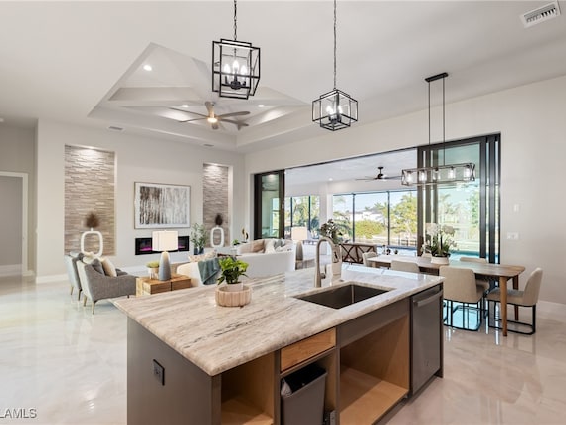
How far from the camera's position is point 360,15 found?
119 inches

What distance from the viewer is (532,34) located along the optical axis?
3309 millimetres

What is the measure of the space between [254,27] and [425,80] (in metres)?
2.66

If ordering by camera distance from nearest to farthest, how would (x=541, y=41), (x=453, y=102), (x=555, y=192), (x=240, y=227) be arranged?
(x=541, y=41) < (x=555, y=192) < (x=453, y=102) < (x=240, y=227)

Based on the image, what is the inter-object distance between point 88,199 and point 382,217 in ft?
32.4

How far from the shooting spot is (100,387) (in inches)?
98.5

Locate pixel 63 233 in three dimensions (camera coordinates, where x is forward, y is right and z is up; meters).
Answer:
(6.57, -4.65, -0.44)

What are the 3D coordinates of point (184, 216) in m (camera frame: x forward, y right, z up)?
(8.28, -2.63, -0.11)

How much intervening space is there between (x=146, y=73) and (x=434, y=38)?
14.4ft

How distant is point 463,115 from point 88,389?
20.3ft

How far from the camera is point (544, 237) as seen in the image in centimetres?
444

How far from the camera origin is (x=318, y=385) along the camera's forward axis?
149cm

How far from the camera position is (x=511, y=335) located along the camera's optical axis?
11.5 ft

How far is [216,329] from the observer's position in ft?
4.58

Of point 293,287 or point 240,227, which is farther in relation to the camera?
point 240,227

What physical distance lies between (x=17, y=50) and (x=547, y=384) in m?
6.38

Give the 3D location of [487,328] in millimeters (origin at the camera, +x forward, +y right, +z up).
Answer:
(3753, 2506, -1422)

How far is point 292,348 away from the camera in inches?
53.8

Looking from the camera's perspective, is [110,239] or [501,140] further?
[110,239]

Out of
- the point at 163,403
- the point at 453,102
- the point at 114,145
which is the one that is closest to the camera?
the point at 163,403

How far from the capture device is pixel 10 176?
706 centimetres

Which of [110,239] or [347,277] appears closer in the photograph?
[347,277]

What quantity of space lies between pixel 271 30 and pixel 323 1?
651mm
